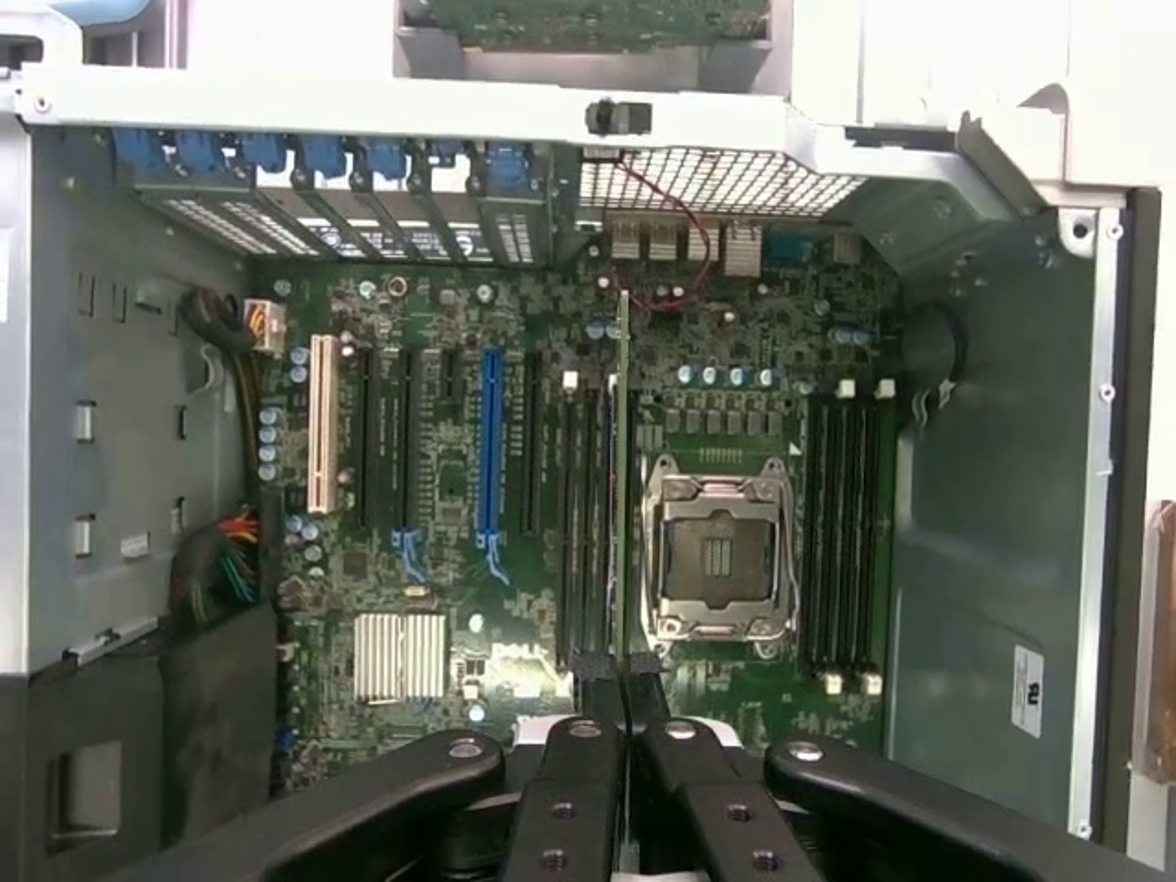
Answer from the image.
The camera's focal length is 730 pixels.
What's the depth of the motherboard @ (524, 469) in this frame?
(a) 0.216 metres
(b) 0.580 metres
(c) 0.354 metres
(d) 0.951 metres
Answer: (c)
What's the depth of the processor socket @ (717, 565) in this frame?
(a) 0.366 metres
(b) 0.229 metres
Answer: (a)
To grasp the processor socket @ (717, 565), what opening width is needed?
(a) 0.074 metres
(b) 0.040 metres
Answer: (a)
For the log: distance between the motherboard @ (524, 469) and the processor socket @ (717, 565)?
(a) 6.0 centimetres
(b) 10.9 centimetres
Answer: (b)
